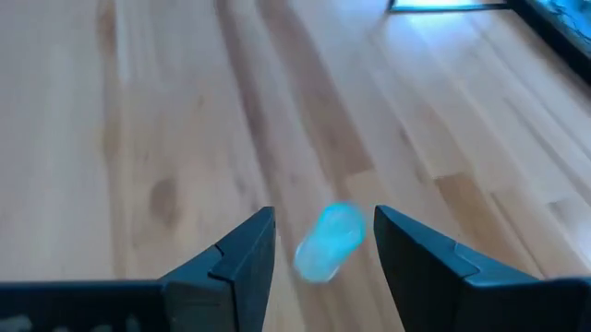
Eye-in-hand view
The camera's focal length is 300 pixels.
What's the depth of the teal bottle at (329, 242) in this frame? 136 mm
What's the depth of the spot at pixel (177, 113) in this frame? 228 mm
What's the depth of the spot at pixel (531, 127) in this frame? 300 mm
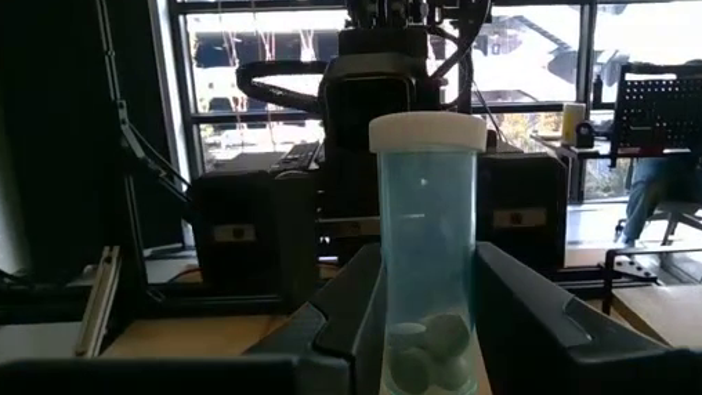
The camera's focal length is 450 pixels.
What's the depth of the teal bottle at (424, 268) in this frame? 94 mm
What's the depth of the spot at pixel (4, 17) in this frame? 2578 mm
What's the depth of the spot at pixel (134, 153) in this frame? 587 mm
